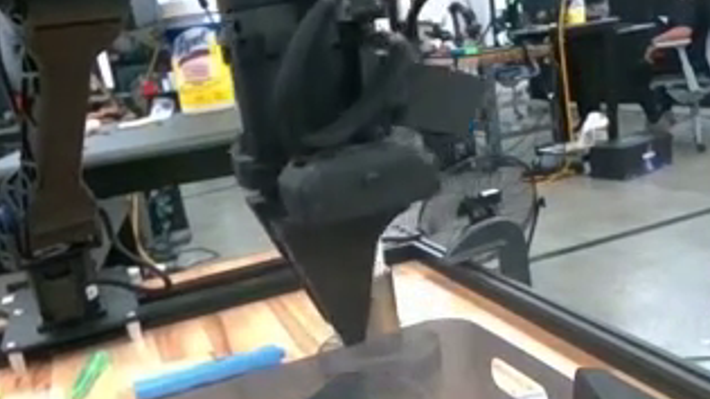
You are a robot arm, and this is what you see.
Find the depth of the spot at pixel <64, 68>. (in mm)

Approximately 556 mm

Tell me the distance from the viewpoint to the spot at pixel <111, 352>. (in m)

Approximately 0.696 m

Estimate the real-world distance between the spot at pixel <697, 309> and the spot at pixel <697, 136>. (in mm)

Approximately 2592 mm

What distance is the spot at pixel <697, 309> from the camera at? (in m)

Approximately 2.521 m

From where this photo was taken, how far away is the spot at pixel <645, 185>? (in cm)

Approximately 426.5 cm

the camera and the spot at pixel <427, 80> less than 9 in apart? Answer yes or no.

No

